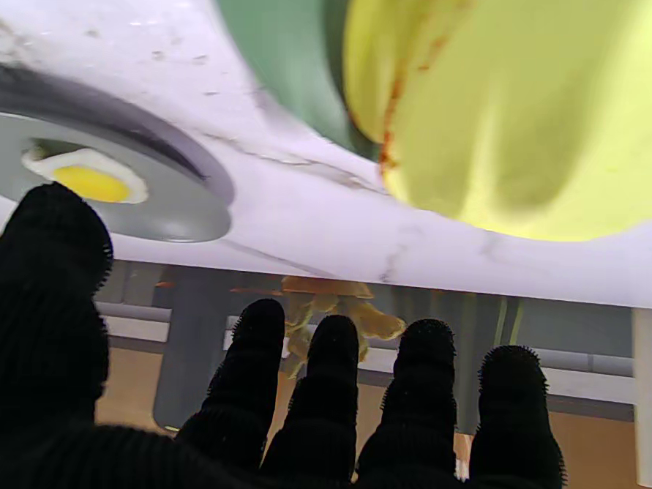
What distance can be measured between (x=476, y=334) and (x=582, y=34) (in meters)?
0.39

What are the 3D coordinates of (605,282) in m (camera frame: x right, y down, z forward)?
(0.241, 0.034, 0.353)

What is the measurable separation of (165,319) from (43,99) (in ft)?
1.23

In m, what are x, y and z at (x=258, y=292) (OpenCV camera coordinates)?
(-0.085, 0.060, 0.497)

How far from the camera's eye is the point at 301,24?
11.3cm

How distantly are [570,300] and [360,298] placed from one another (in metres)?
0.22

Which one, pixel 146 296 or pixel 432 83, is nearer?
pixel 432 83

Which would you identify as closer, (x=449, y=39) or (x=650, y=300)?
(x=449, y=39)

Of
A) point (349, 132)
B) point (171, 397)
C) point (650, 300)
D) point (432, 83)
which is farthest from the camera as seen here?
point (171, 397)

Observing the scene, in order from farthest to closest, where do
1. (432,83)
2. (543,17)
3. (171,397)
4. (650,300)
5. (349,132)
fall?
(171,397) → (650,300) → (349,132) → (432,83) → (543,17)

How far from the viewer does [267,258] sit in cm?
42.7

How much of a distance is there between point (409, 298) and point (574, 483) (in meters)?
0.24

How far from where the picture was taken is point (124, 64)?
16.1cm

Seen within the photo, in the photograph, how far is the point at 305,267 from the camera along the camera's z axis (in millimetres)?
434

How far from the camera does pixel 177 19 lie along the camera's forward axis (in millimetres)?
137

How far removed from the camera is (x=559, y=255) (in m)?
0.31

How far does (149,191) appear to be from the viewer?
261mm

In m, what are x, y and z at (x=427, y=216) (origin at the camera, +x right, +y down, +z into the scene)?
(0.066, -0.018, 0.265)

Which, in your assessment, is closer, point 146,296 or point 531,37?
point 531,37

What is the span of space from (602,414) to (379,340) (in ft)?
0.76

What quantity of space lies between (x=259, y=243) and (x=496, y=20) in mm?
300

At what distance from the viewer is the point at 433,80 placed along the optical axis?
12.0 centimetres

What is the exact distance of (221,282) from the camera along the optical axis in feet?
1.67
